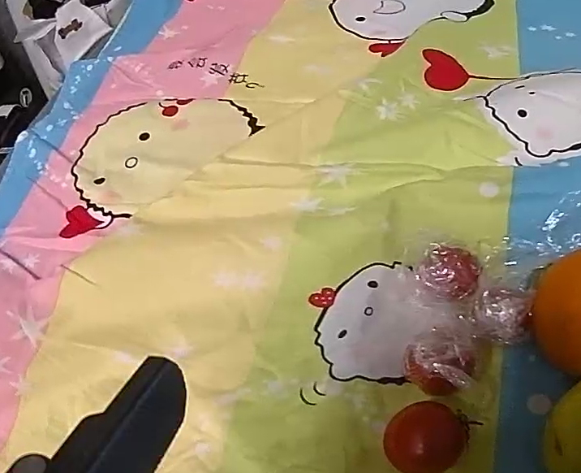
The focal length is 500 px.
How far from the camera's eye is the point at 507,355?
0.220 metres

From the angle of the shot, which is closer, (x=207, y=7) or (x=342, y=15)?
(x=342, y=15)

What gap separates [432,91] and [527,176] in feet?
0.363

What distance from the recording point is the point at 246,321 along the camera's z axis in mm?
262

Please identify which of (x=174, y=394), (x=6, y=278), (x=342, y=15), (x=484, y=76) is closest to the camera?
(x=174, y=394)

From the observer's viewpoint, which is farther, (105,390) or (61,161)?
(61,161)

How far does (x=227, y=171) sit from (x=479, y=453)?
0.216m

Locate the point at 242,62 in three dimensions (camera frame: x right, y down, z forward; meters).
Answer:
(-0.047, -0.152, 0.423)

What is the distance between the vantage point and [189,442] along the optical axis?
0.222 meters

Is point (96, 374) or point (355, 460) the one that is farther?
point (96, 374)

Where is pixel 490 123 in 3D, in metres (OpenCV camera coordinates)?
(0.132, -0.077, 0.309)

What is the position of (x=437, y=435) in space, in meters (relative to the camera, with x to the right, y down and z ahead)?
(0.057, 0.082, 0.185)

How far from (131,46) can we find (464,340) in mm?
442

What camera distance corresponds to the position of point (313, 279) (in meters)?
0.271

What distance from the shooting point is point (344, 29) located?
43.9 cm

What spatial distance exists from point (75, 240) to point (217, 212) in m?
0.109

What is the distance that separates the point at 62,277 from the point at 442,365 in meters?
0.213

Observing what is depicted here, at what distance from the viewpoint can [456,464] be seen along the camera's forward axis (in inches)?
7.46

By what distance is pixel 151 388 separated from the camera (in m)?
0.099

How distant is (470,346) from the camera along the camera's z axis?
0.206 metres

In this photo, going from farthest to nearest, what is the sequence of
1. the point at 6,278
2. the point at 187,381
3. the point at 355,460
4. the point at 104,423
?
the point at 6,278 > the point at 187,381 > the point at 355,460 > the point at 104,423

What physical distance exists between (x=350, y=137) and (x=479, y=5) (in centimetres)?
22.9

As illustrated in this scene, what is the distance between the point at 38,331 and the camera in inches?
10.10
